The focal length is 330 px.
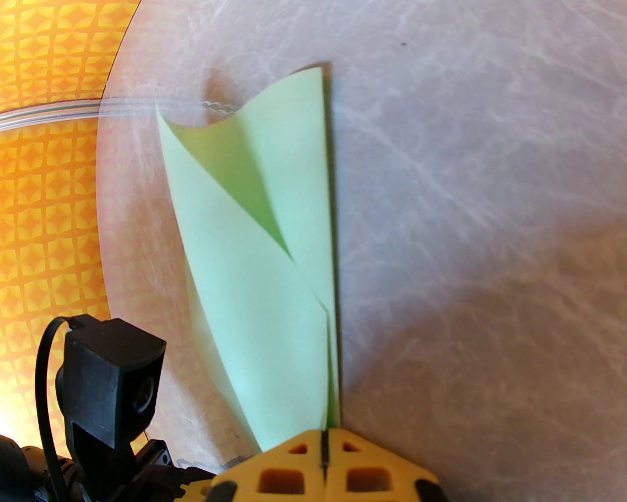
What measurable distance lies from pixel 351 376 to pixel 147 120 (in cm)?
21.5

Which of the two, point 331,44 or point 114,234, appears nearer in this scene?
point 331,44

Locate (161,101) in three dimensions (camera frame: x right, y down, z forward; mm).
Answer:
(-98, -104, 165)

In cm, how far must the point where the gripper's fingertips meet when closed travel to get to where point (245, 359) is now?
3.8

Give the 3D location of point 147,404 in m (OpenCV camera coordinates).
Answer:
(-0.073, 0.057, 0.116)

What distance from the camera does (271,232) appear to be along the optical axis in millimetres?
89

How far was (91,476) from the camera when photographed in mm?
97

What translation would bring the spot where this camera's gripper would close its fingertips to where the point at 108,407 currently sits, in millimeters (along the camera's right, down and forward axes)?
(-80, 2, 4)

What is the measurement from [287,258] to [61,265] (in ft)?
2.237

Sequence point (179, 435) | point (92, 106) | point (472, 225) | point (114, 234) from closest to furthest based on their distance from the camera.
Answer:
point (472, 225) → point (179, 435) → point (114, 234) → point (92, 106)

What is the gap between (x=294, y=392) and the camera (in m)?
0.095

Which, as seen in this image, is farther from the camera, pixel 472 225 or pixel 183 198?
pixel 183 198

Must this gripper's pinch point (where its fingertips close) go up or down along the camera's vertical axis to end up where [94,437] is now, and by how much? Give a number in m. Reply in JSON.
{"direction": "down", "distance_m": 0.025}

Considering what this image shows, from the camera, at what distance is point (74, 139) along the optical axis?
0.513m

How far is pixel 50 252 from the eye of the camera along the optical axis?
49.9 centimetres

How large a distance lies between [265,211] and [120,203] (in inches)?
11.21

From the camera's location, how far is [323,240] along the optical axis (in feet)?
0.258

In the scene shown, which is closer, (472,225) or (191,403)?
(472,225)

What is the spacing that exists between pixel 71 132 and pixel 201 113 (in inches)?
26.37

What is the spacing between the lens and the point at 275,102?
0.081m

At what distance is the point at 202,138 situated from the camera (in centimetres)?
10.8

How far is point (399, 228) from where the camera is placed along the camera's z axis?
0.064 meters

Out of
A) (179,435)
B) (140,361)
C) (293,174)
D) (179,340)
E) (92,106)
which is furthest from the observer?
(92,106)

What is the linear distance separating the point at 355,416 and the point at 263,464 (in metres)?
0.028

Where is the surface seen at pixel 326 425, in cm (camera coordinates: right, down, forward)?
(0.3, 4.5, 8.8)

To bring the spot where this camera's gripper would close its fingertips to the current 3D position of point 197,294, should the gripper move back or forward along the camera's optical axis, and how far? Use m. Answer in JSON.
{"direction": "forward", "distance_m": 0.058}

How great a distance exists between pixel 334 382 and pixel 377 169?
5.5 centimetres
